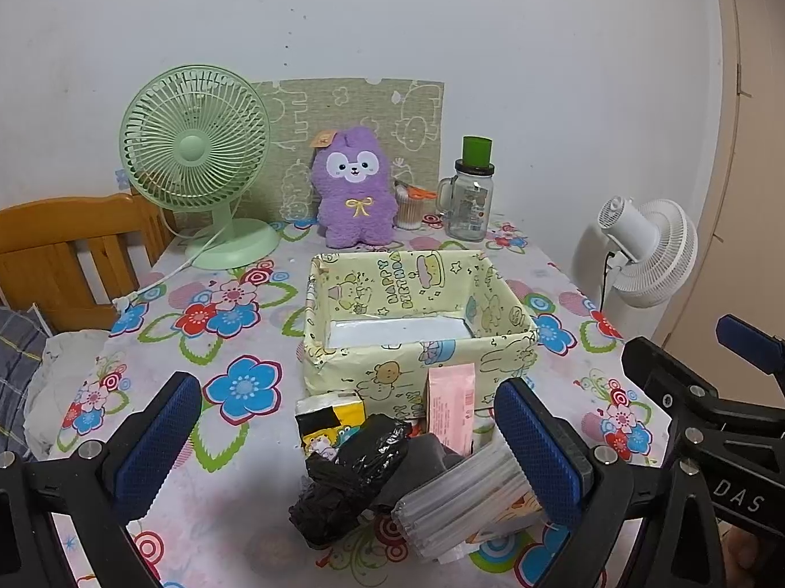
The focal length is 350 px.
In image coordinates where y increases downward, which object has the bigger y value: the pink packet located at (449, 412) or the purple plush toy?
the pink packet
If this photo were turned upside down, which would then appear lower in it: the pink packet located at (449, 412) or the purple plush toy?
the purple plush toy
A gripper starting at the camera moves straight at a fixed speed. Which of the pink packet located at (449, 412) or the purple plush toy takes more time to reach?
the purple plush toy
